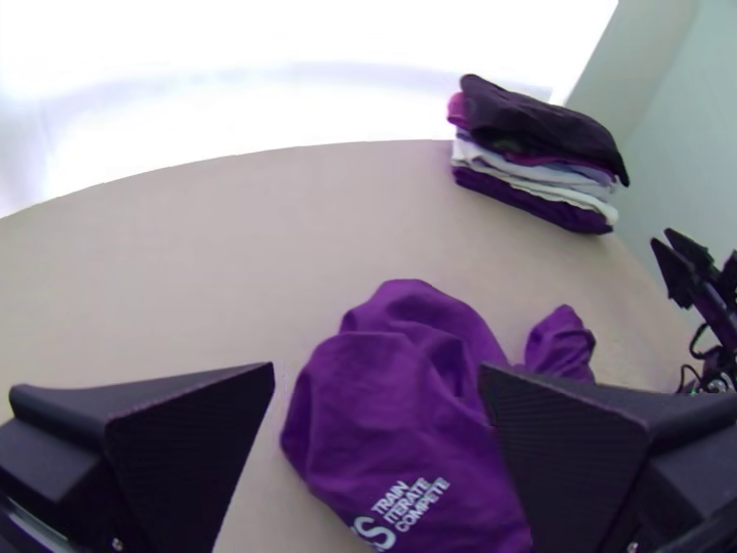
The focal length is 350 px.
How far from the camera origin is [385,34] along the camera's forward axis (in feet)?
1.70

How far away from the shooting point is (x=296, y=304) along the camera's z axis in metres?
0.35

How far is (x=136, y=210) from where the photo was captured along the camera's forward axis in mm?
369

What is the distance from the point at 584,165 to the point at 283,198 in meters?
0.49

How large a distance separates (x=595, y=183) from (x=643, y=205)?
140.1 centimetres

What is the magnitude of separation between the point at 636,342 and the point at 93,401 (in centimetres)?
63.1

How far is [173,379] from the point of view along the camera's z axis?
0.227 feet

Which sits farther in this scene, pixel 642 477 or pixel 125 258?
pixel 125 258

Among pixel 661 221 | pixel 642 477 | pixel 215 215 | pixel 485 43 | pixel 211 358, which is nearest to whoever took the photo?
pixel 642 477

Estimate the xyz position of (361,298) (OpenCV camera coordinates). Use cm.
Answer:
(-0.7, 2.3, 37.2)

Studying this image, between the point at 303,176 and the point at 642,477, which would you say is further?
the point at 303,176

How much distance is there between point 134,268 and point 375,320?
0.865ft

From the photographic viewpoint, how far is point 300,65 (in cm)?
49.6

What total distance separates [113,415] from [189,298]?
30.8cm

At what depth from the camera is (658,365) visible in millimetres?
427

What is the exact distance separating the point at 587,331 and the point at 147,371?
1.288 feet

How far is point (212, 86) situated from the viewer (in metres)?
0.45

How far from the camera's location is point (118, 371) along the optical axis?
25.1cm

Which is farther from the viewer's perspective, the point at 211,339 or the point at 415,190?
the point at 415,190

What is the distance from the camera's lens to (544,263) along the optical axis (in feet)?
1.64

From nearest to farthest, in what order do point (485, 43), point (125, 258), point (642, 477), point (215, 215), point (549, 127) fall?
point (642, 477) < point (125, 258) < point (215, 215) < point (549, 127) < point (485, 43)

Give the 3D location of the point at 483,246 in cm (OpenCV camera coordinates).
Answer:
(16.4, -4.3, 48.3)

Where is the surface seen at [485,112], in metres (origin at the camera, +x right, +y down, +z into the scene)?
(0.178, -0.253, 0.479)
